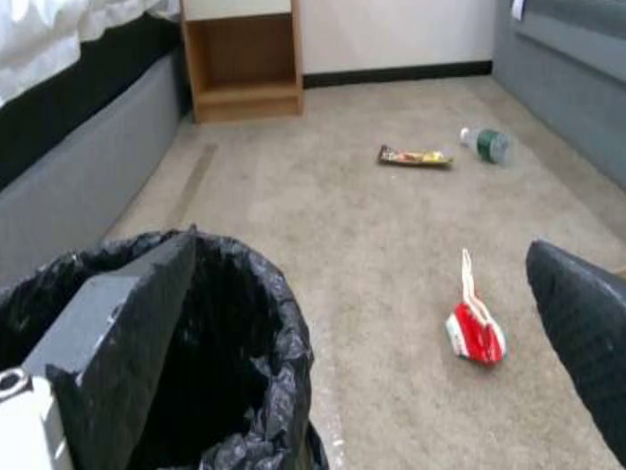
Between the point at column 447, row 393 and the point at column 557, row 148, what's closest to the camera?
1) the point at column 557, row 148
2) the point at column 447, row 393
-> 2
Give me the depth of the point at column 484, row 204.
1) 48.2 cm
2) 100.8 cm
-> 2
Let me know whether the point at column 508, row 467 is farther from the camera than 81 cm.
1) No
2) Yes
-> 1
Estimate how far from the lens the point at column 359, row 177 is.
1) 117.3 cm
2) 55.1 cm
-> 1
Which sits further from the lens, the point at column 563, row 143 or the point at column 465, row 88?
1) the point at column 563, row 143
2) the point at column 465, row 88
-> 2
